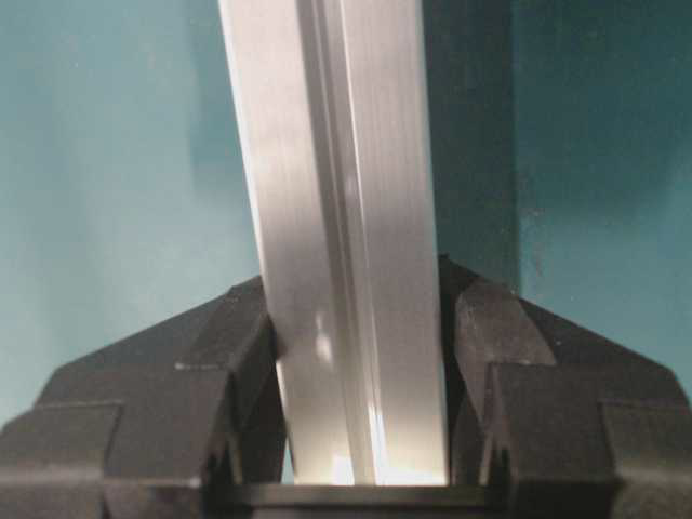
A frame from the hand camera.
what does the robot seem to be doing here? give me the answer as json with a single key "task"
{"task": "gripping or lining up with a long metal bar"}
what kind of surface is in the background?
a plain teal surface
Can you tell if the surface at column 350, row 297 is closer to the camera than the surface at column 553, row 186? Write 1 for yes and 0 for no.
1
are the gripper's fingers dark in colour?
yes, the fingers are dark, close to black.
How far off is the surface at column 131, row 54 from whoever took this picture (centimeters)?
16.6
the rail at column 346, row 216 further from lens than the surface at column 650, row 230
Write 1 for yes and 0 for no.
0
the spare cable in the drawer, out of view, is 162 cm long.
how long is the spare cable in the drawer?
162 cm
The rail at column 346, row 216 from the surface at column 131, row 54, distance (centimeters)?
8.2
